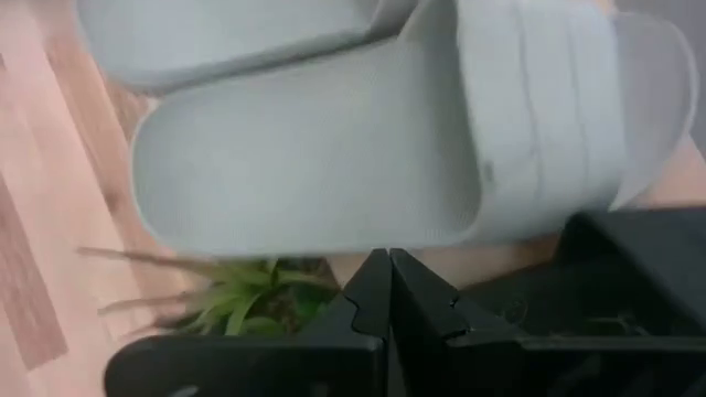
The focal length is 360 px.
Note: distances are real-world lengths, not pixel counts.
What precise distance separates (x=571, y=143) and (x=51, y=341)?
1.517 ft

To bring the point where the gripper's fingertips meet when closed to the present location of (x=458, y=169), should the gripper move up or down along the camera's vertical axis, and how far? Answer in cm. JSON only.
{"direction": "up", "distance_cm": 3.1}

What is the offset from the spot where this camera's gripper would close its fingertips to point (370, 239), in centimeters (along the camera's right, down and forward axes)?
(-0.4, -0.3, 3.6)

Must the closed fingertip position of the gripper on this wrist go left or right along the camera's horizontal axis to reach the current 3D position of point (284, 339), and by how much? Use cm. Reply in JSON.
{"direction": "left", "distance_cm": 1.8}

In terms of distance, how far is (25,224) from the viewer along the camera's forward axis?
0.358 m

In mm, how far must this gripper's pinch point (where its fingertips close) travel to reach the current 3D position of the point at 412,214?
40

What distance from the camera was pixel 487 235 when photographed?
141 millimetres

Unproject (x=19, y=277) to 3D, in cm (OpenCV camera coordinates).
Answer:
(-33.3, 7.7, 35.4)

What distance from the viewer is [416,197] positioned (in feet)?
0.478

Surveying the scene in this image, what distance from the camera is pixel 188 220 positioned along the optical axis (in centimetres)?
14.4

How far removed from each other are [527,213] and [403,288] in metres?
0.080

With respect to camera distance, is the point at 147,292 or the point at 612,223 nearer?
the point at 612,223

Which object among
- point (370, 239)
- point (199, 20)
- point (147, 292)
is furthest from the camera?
point (147, 292)

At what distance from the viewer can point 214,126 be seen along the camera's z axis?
15.0 cm

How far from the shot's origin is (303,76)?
158 mm

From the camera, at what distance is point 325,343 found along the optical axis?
3.6cm

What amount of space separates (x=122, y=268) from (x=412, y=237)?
0.328 m

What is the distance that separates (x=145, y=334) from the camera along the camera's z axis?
0.344 metres

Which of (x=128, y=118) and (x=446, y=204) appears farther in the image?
(x=128, y=118)

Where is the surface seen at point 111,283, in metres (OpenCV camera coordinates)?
(-0.238, 0.082, 0.349)

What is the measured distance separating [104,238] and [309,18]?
314mm

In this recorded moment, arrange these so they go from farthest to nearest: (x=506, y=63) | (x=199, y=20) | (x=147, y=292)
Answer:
(x=147, y=292), (x=199, y=20), (x=506, y=63)

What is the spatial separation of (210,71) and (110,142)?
261 mm

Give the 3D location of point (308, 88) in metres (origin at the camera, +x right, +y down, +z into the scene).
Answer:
(-0.020, -0.048, 0.156)

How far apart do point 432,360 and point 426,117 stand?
10.4 centimetres

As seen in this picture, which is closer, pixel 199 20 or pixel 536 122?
pixel 536 122

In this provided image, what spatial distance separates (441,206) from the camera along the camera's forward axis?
0.143m
